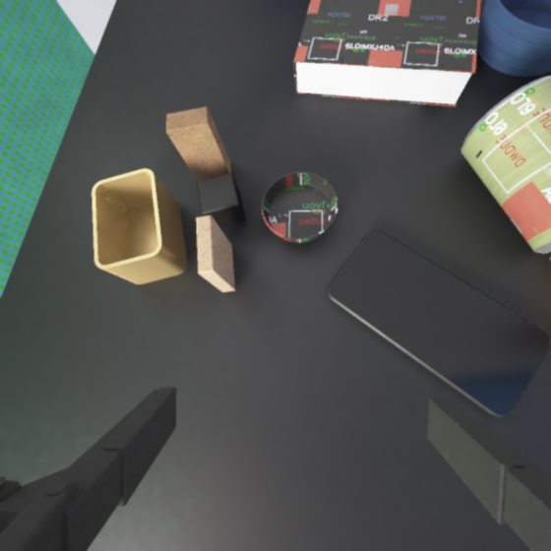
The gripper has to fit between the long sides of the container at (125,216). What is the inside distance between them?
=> About 51 mm
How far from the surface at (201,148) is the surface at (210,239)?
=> About 98 mm
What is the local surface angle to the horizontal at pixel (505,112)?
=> About 45 deg
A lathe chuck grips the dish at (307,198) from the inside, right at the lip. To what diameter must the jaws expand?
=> About 65 mm
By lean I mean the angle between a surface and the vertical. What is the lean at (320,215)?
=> About 90 deg
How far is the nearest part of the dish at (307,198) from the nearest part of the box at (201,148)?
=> About 50 mm
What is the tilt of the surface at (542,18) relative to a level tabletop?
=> About 1 deg
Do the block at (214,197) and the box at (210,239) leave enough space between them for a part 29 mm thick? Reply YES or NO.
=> NO
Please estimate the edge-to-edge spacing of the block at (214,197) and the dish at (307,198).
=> About 18 mm
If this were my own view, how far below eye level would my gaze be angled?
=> About 72 deg
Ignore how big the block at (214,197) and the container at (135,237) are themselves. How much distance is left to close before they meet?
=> About 30 mm
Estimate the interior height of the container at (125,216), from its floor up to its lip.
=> About 47 mm
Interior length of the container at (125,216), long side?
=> About 78 mm
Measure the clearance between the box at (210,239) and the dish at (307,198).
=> About 37 mm
